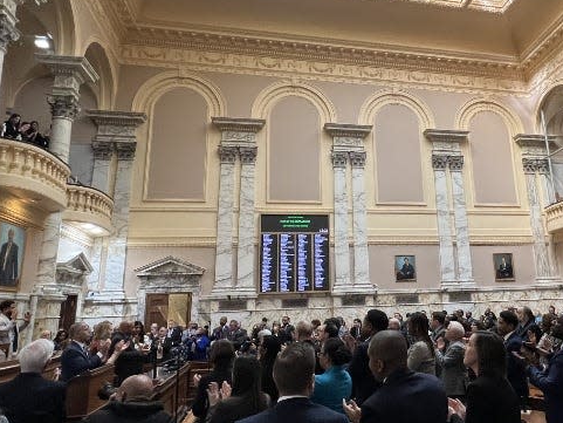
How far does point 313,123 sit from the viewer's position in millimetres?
14914

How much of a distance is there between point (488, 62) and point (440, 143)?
11.8 ft

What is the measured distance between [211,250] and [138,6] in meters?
7.50

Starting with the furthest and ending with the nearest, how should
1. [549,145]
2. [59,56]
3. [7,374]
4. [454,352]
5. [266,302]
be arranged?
[549,145] → [266,302] → [59,56] → [7,374] → [454,352]

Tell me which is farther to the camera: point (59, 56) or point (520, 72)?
point (520, 72)

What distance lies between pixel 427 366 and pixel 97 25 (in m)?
12.3

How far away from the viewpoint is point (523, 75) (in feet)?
51.0

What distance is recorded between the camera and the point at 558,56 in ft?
45.3

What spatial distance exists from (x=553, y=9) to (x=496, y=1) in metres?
1.81

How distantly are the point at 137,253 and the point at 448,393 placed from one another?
10.8 meters

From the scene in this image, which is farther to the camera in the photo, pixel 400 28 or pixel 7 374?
pixel 400 28

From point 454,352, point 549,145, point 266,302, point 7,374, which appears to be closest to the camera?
point 454,352

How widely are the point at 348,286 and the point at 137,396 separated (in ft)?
36.5

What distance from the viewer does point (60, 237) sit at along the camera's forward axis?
11.9 metres

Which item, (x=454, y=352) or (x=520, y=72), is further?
(x=520, y=72)

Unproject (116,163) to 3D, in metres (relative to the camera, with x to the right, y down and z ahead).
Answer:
(-4.37, -1.36, 14.14)

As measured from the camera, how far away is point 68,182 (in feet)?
37.0

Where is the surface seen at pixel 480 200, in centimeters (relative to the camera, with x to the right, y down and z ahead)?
(672, -35, 1464)

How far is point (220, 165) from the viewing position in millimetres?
14389

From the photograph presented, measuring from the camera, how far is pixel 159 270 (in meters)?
13.4

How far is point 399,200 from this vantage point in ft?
47.6

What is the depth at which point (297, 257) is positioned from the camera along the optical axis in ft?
45.0

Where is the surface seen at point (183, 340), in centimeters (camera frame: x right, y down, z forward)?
(-211, 297, 1159)
